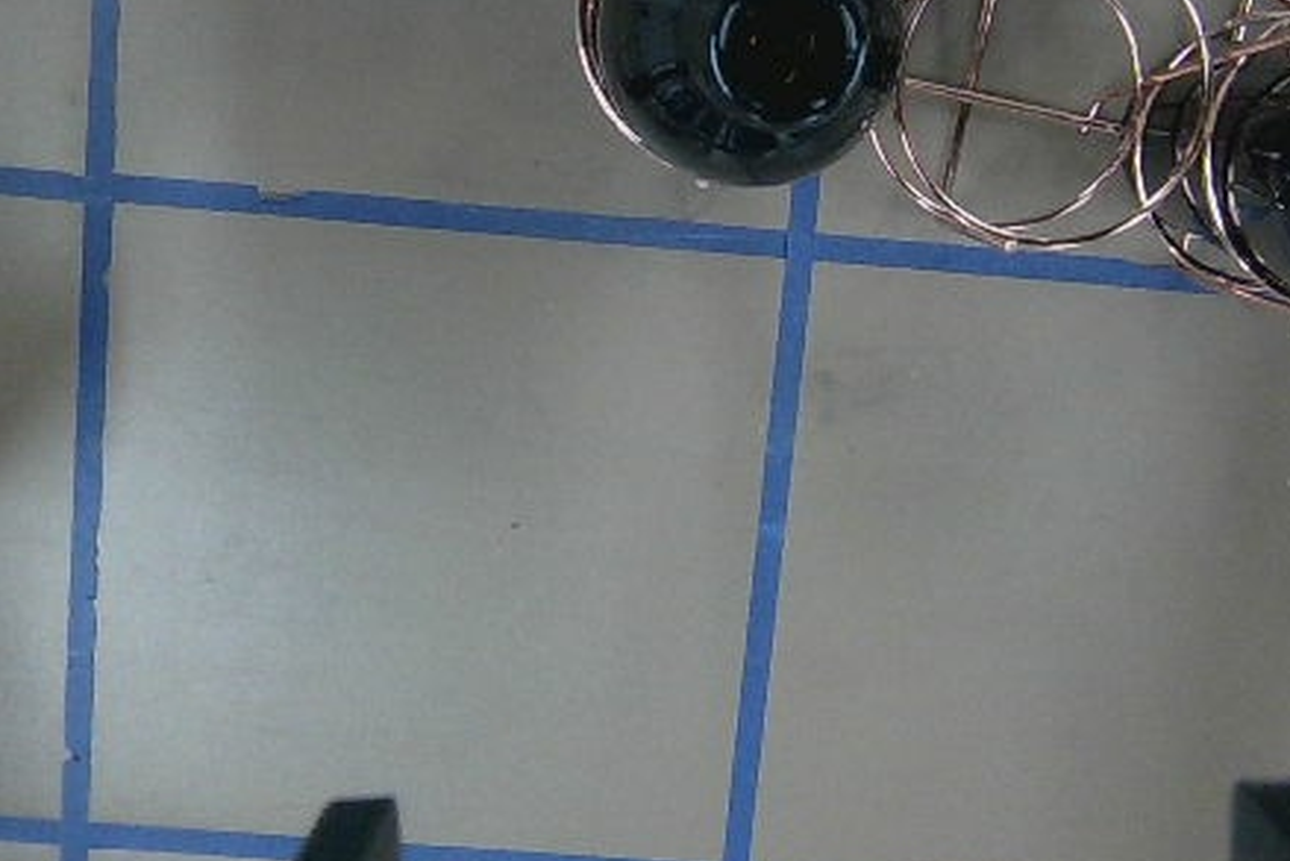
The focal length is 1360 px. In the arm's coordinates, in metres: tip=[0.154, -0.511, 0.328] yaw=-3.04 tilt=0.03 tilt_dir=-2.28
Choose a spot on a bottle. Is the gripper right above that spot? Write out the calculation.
Bottle: at (747, 30)
Spot straight below the gripper: (723, 415)
Error right in the image ≈ -0.004 m
Error up in the image ≈ 0.100 m
Image right, in the arm's axes = (cos(yaw), sin(yaw)) = (cos(-3.04), sin(-3.04)) = (-0.995, -0.101)
Image up, in the arm's axes = (-sin(yaw), cos(yaw)) = (0.101, -0.995)
Move = error right * image right + error up * image up = -0.004 * (-0.995, -0.101) + 0.100 * (0.101, -0.995) = (0.014, -0.099) m
Target = tip + move = (0.154, -0.511) + (0.014, -0.099) = (0.168, -0.610) m
Length of the move = sqrt(0.014^2 + (-0.099)^2) = 0.100 m
Lined up (within 0.02 m)? 0.100 >= 0.02, so no
